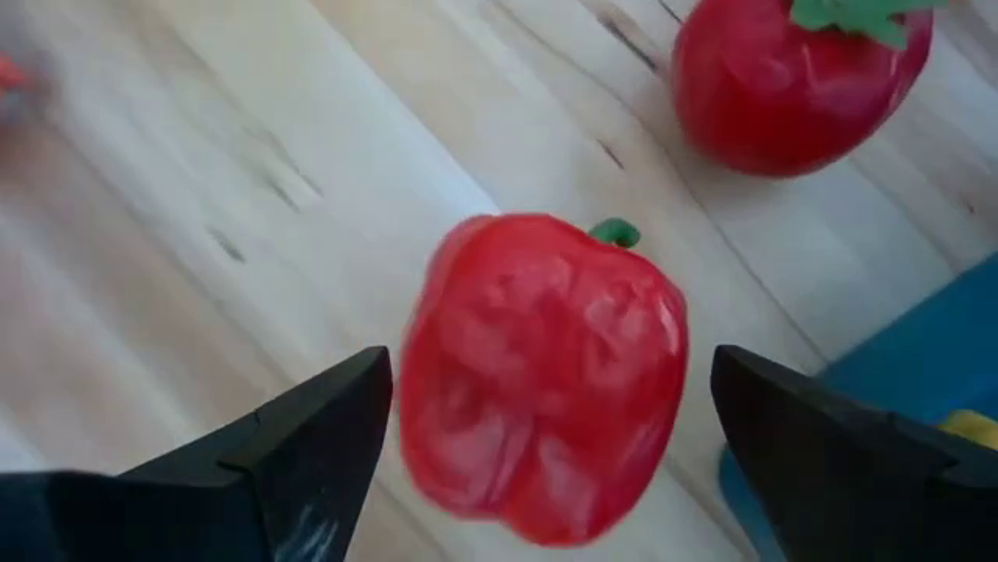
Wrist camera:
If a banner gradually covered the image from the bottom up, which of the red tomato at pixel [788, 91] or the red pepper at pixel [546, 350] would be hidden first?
The red pepper
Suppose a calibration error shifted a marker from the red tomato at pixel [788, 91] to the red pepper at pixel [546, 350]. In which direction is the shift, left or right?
Left
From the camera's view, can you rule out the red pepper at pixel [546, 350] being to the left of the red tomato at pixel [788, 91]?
No
